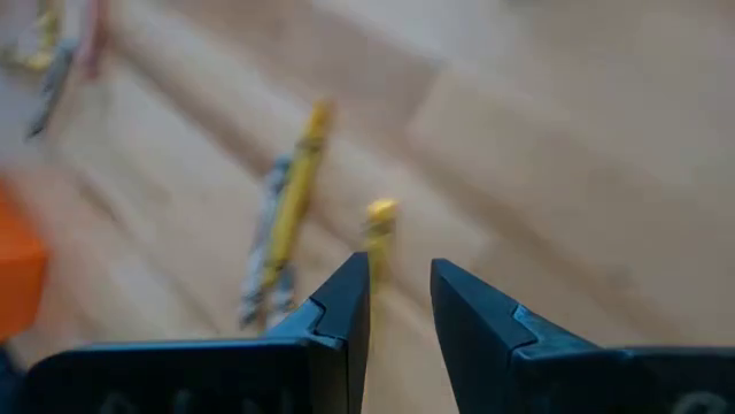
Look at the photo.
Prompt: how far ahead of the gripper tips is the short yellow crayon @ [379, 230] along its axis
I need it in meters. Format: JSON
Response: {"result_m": 0.05}

